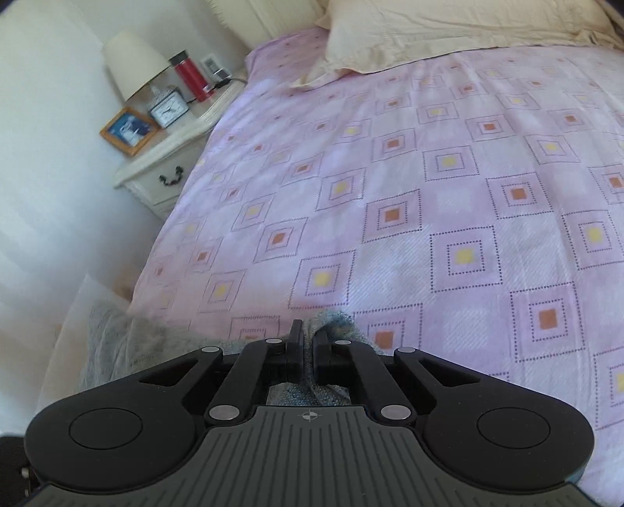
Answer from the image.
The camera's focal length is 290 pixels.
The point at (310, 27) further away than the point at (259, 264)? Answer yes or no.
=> Yes
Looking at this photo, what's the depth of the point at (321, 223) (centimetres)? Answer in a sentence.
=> Judging by eye, the point at (321, 223) is 20.9 centimetres from the camera.
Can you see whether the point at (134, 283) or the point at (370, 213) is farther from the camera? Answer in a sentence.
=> Comparing the point at (134, 283) with the point at (370, 213), the object at greater depth is the point at (134, 283).
